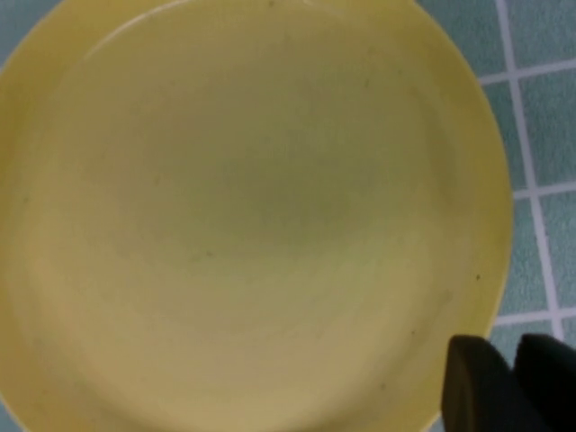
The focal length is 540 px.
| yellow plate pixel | x=252, y=208 |
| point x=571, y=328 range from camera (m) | 0.179 |
